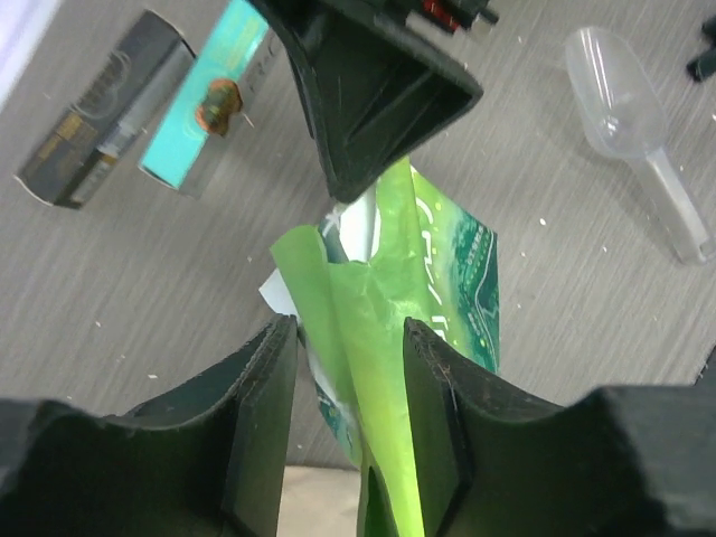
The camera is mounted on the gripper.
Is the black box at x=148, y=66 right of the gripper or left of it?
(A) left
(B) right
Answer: (A)
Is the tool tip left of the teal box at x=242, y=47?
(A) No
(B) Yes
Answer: (A)
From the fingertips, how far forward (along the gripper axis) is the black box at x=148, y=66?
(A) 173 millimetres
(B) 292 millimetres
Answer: (B)
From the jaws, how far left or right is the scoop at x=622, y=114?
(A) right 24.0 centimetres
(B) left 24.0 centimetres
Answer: (A)
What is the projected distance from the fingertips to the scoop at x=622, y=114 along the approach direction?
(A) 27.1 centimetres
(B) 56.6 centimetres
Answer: (A)
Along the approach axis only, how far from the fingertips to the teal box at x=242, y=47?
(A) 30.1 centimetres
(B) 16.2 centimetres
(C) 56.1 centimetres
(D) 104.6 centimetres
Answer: (A)
